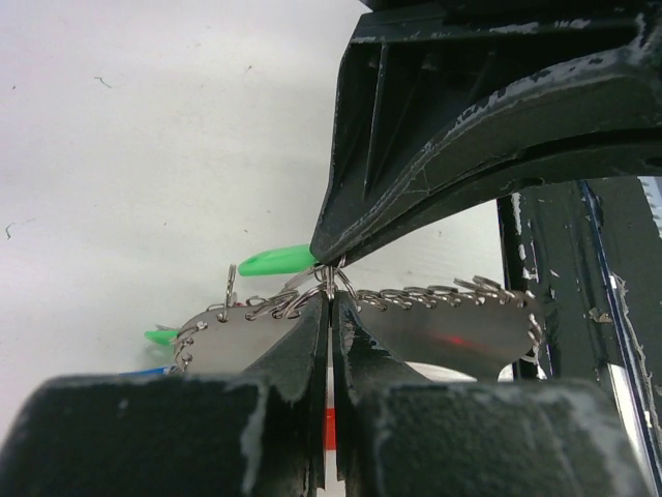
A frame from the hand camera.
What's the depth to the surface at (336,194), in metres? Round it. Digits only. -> 0.15
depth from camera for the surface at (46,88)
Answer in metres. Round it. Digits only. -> 0.29
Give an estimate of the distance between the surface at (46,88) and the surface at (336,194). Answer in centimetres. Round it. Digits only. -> 27
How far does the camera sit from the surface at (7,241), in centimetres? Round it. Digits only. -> 23
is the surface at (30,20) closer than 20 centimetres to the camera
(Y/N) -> N
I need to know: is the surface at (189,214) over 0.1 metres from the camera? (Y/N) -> Y
